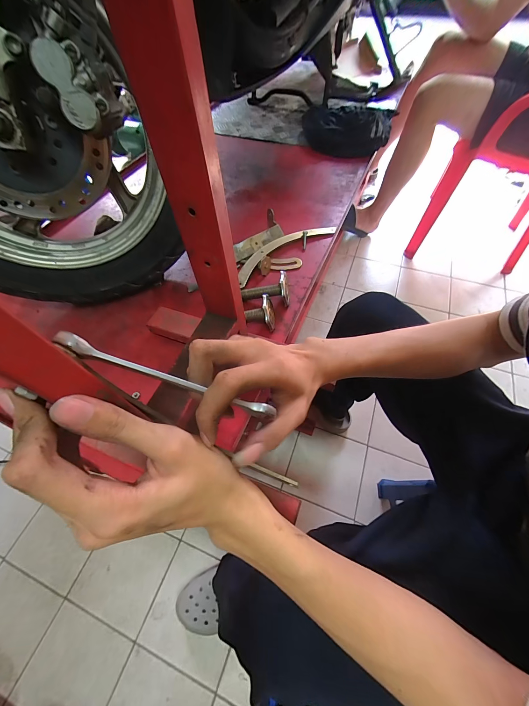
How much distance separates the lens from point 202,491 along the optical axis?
6.29 inches

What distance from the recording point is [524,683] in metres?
0.190

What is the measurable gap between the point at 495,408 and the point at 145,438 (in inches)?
18.20

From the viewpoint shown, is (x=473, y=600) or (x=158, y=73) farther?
(x=473, y=600)

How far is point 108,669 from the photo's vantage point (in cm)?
59.6

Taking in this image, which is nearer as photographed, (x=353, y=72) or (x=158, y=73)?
(x=158, y=73)

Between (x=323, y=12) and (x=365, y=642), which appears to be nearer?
(x=365, y=642)

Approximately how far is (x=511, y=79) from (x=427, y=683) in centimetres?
134.0

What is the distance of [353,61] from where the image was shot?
104.4 cm

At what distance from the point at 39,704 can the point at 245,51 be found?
52.54 inches

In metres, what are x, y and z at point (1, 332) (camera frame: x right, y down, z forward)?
(-0.092, -0.007, 0.096)

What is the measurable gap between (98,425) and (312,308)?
1029 mm

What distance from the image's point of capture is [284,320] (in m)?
0.446

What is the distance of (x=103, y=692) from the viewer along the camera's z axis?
0.579 metres

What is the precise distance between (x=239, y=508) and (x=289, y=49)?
2.410ft

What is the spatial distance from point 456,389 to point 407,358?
0.602ft

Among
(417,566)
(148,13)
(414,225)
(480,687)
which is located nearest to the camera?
(148,13)

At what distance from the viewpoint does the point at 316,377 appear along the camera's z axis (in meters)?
0.253

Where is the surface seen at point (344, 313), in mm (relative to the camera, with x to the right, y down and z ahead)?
(136, -68, 465)

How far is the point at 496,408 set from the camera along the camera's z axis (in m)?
0.389

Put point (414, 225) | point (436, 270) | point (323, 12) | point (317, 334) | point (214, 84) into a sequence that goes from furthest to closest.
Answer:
point (436, 270)
point (414, 225)
point (317, 334)
point (323, 12)
point (214, 84)

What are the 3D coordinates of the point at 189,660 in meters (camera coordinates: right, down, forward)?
(-0.162, 0.669, 0.598)

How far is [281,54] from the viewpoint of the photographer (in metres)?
0.496
